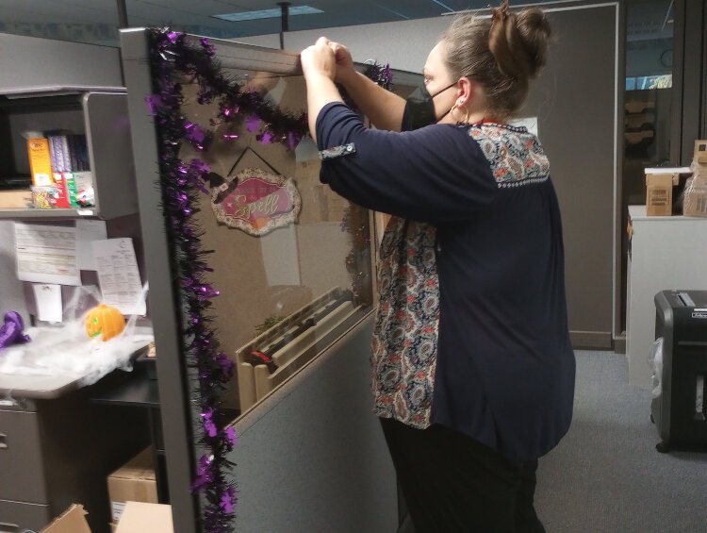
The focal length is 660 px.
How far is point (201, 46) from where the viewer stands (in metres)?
0.99

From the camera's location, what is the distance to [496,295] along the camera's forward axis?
3.89 feet

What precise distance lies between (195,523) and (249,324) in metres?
0.36

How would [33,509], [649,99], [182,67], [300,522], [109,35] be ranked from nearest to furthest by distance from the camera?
1. [182,67]
2. [300,522]
3. [33,509]
4. [649,99]
5. [109,35]

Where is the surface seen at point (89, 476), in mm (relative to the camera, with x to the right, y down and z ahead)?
(-716, 569, 1795)

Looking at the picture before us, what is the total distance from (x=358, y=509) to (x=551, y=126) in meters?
2.79

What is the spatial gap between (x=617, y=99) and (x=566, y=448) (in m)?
1.99

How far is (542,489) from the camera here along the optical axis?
8.22 feet

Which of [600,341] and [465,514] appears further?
[600,341]

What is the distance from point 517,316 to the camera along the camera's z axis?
3.97 ft

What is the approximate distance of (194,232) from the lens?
0.99 meters

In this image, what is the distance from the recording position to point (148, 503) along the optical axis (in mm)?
1654

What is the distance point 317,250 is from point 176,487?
681mm

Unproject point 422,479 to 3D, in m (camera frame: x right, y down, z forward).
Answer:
(0.14, 0.43, 1.33)

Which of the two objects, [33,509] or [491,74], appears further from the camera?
[33,509]

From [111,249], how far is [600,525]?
1.82 meters

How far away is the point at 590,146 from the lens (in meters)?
3.78

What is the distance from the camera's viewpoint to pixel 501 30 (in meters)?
1.15

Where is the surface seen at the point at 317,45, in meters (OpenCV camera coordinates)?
(-0.07, -0.41, 1.23)

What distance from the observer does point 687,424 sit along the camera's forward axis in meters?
2.65

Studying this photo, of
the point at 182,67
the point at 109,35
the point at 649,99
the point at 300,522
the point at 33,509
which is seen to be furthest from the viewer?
the point at 109,35

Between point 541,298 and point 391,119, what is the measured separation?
517mm
